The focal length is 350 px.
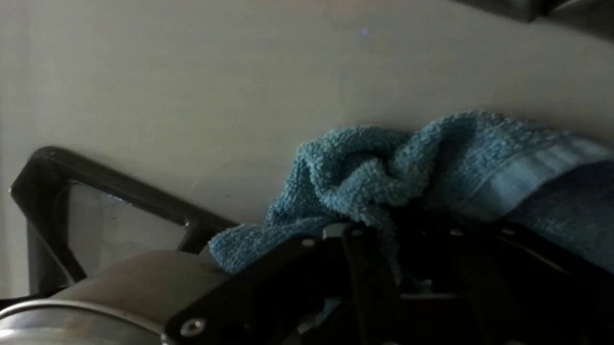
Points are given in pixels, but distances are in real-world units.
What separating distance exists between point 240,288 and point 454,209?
0.091m

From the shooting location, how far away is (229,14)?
0.537ft

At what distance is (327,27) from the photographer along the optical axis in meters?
0.156

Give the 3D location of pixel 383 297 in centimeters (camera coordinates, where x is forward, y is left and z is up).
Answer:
(8.7, -1.8, -3.0)

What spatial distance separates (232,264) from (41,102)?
0.156 m

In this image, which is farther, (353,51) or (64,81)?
(64,81)

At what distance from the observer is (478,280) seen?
0.306 feet

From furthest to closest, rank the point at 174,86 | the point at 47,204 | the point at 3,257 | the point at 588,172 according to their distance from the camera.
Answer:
the point at 3,257 → the point at 47,204 → the point at 174,86 → the point at 588,172

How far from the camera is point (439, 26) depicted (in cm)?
14.6

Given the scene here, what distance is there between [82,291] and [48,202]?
10.4cm

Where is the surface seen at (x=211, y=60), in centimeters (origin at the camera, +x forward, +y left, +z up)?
(17.4, 4.8, 5.7)

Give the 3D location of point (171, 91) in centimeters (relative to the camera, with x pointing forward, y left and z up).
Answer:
(18.5, 7.2, 4.4)

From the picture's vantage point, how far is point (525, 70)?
0.478ft

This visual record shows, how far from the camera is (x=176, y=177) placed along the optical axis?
0.666 ft

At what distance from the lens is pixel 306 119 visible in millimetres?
173

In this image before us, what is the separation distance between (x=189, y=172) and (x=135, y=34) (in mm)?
76

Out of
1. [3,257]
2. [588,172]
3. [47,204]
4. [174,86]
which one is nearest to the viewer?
[588,172]

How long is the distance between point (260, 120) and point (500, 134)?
10.8cm

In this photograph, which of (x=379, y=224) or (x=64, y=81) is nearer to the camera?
(x=379, y=224)

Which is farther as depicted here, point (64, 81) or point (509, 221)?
point (64, 81)

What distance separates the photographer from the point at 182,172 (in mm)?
201

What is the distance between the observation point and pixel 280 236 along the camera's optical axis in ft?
0.505
